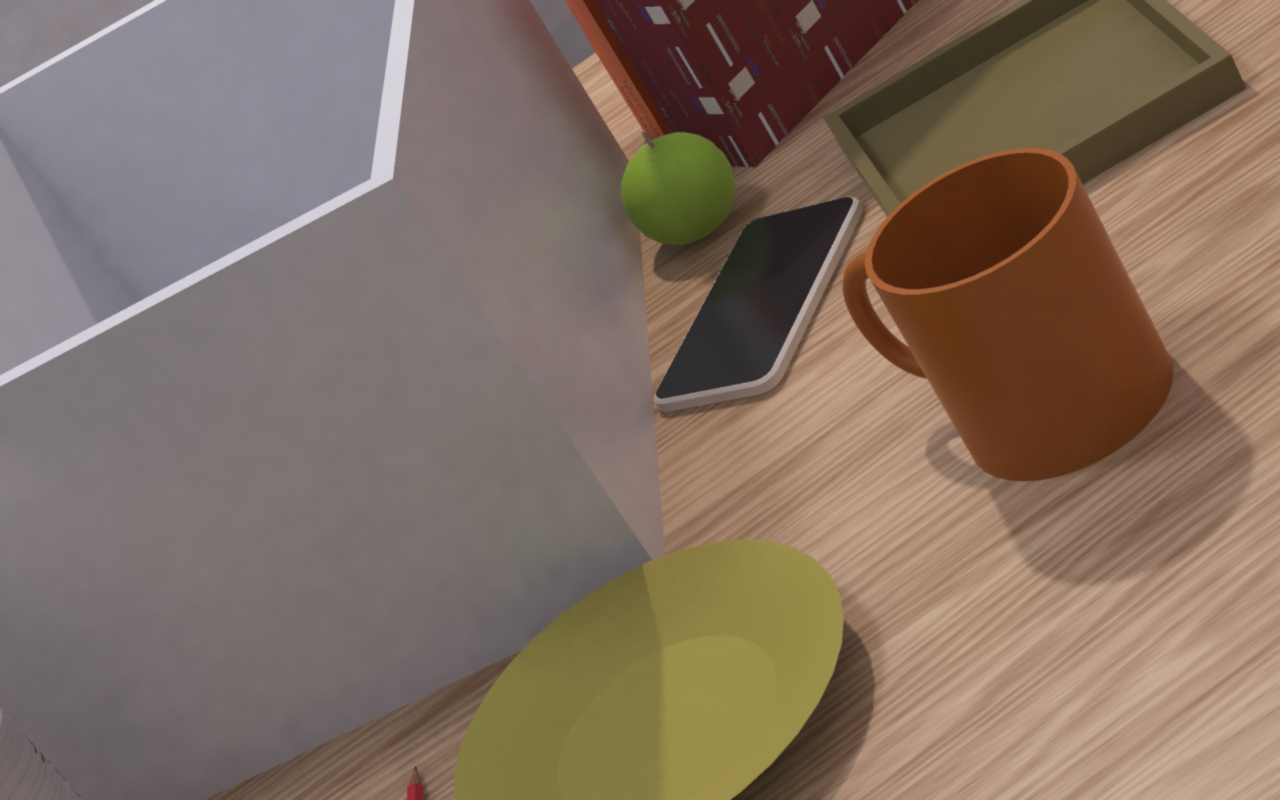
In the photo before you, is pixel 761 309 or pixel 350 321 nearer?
pixel 350 321

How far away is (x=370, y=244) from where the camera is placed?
3.058ft

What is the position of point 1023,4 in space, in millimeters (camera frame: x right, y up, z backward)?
(197, 203, -1231)

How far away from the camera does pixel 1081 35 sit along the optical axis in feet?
3.966

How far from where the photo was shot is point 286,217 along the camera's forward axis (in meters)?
1.358

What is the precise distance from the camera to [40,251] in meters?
1.299

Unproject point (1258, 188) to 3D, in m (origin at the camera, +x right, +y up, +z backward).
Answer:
(0.265, 0.091, -1.025)

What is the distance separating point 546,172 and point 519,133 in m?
0.026

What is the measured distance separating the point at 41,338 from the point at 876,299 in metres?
0.446

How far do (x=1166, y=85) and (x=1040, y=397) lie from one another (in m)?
0.242

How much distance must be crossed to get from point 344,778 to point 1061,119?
0.461 metres

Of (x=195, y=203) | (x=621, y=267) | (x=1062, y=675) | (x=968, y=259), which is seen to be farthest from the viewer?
(x=195, y=203)

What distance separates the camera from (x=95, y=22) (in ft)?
5.082

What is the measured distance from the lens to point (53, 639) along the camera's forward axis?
1.025m

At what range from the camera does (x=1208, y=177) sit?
1.052m

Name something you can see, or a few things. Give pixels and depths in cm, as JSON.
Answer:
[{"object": "mug", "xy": [1021, 326], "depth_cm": 90.0}, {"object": "tray", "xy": [1037, 92], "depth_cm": 118.6}]

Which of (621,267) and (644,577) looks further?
(621,267)

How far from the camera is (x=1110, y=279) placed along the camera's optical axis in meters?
0.916
